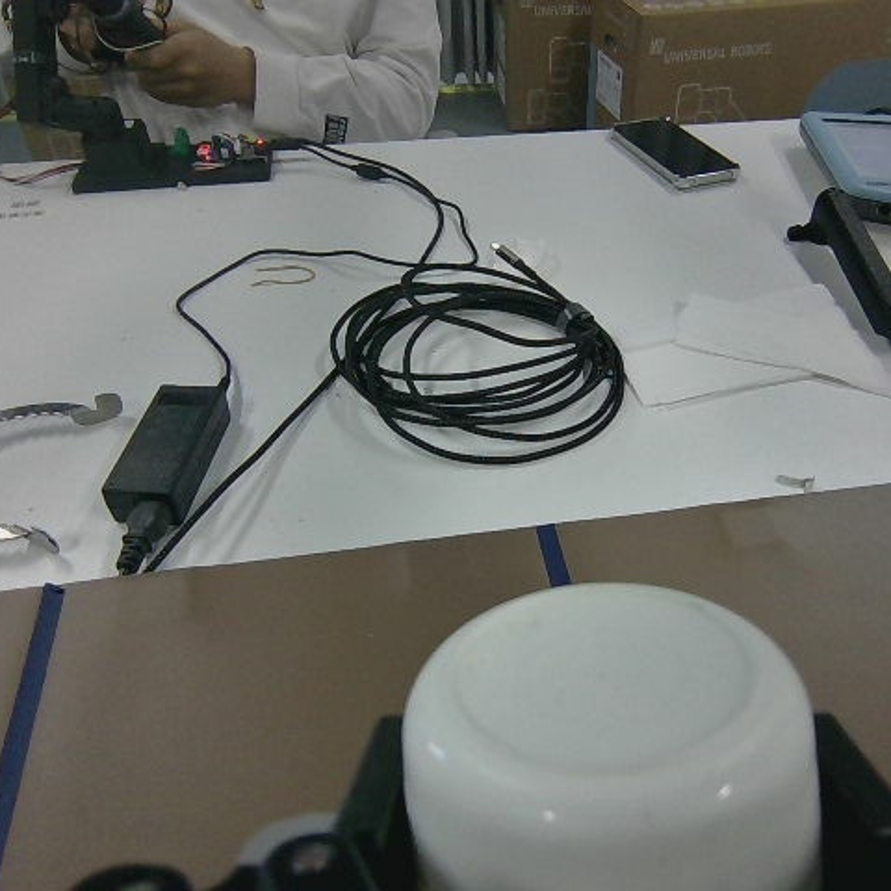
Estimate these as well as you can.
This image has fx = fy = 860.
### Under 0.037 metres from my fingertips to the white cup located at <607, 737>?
no

